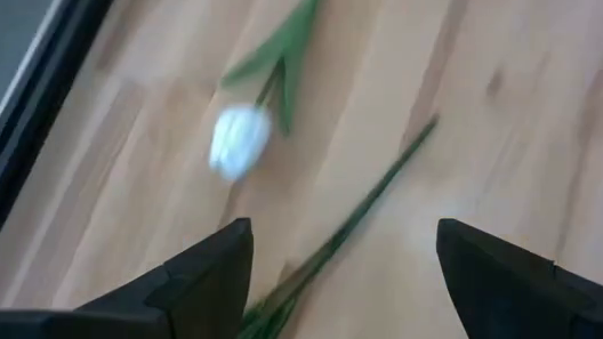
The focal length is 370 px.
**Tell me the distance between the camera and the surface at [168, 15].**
26.6 centimetres.

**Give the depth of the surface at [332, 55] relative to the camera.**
25.7 centimetres.

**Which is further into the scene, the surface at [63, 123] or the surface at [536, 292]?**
The surface at [63, 123].

